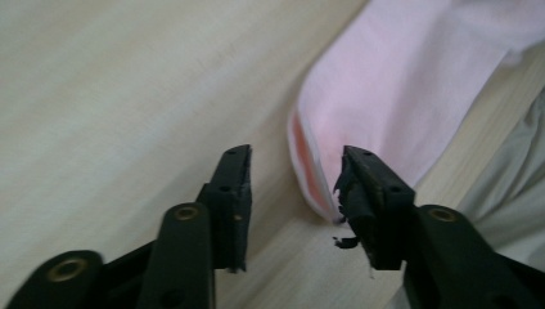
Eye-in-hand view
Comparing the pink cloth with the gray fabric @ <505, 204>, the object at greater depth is the gray fabric.
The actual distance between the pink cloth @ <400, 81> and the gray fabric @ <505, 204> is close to 15.9cm.
